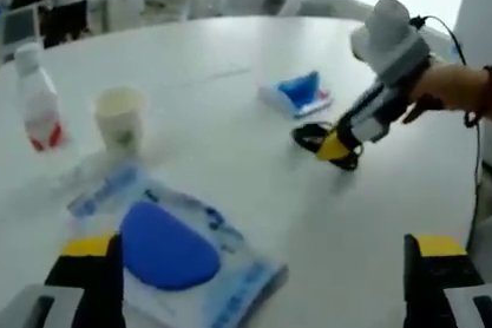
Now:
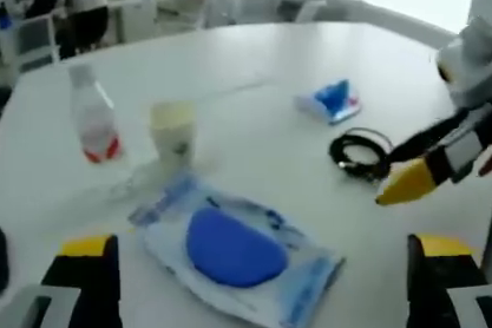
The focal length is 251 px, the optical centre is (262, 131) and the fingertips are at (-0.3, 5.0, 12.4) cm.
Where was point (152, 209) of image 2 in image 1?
[91, 200]
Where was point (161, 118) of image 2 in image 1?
[106, 106]
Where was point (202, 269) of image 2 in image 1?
[130, 267]
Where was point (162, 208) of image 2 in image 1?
[100, 199]
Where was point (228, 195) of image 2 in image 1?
[168, 189]
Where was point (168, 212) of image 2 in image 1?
[105, 204]
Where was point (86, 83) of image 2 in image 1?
[31, 69]
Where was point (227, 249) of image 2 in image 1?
[157, 247]
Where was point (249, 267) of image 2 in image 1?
[179, 268]
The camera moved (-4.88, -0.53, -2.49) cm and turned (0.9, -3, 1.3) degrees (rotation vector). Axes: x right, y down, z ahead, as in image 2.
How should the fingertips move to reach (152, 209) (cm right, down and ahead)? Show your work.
Match in image 1: (91, 200)
Lens distortion: too large to triangulate
Estimated depth ≈ 24.8 cm
Right of the camera ≈ -12.0 cm
Down from the camera ≈ 8.6 cm
Offset = (right, down, depth) - fingertips = (-12.0, 8.6, 24.8) - (-0.3, 5.0, 12.4) = (-11.7, 3.6, 12.4) cm
Between the fingers? no
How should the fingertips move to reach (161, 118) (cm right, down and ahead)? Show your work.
Match in image 1: (106, 106)
Lens distortion: too large to triangulate
Estimated depth ≈ 31.1 cm
Right of the camera ≈ -13.3 cm
Down from the camera ≈ -1.7 cm
Offset = (right, down, depth) - fingertips = (-13.3, -1.7, 31.1) - (-0.3, 5.0, 12.4) = (-13.0, -6.7, 18.7) cm
Between the fingers? no
